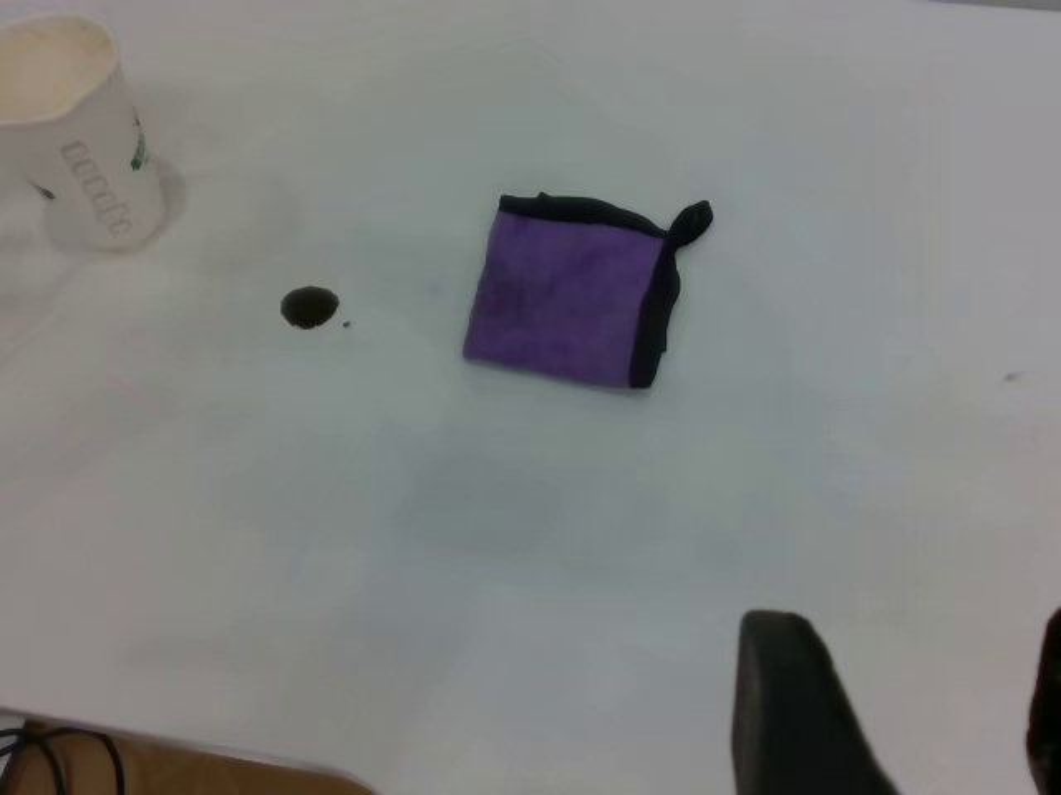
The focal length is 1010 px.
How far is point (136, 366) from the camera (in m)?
0.582
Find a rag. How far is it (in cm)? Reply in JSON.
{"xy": [567, 298], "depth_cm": 58.2}
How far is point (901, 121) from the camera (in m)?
0.655
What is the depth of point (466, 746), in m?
0.460
